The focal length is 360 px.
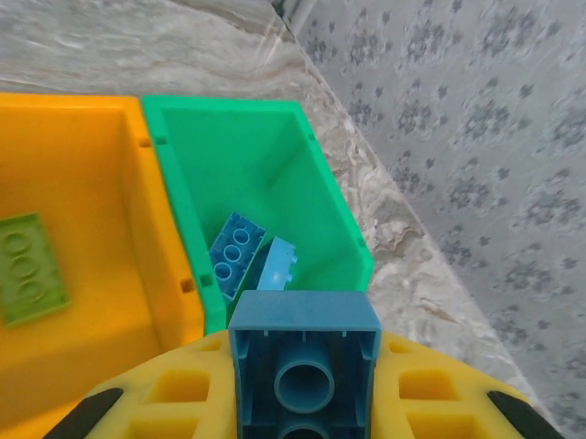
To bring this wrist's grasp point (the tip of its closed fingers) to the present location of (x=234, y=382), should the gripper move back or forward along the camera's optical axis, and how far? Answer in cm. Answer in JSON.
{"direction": "back", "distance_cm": 2.5}

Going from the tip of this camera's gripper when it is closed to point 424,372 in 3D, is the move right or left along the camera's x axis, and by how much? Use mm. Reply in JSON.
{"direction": "right", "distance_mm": 22}

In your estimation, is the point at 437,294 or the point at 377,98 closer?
the point at 437,294

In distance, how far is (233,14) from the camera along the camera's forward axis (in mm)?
426

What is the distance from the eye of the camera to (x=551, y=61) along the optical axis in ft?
1.086

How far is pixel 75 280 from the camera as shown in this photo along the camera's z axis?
0.743 ft

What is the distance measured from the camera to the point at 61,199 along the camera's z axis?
243 millimetres

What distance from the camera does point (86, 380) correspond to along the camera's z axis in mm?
207

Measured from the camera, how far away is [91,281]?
0.230 meters

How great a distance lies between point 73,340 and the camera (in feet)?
0.698

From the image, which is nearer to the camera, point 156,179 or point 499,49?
point 156,179

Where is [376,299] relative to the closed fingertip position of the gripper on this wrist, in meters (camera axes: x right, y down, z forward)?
(0.073, 0.039, 0.242)

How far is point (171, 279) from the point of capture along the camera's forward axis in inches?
7.29

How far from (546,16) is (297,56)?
0.258 meters

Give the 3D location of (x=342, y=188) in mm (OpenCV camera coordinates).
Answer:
(48, -33, 380)

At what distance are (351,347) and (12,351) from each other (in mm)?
216

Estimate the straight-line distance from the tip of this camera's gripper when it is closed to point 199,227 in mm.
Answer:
123

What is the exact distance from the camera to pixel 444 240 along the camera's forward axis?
0.474 m

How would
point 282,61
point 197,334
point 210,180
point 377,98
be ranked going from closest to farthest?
point 197,334 → point 210,180 → point 282,61 → point 377,98

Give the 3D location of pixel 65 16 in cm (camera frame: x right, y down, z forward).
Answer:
(-20.6, -18.1, 31.5)

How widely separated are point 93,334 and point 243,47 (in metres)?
0.333

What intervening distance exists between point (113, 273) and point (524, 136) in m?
0.399

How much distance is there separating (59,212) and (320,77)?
0.332 meters

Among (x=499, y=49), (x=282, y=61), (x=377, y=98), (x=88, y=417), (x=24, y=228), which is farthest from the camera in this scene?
(x=377, y=98)

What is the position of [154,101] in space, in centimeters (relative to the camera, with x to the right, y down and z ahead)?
(-8.9, -7.4, 22.2)

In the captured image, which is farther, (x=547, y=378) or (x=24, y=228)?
(x=547, y=378)

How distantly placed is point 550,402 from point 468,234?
9.04 inches
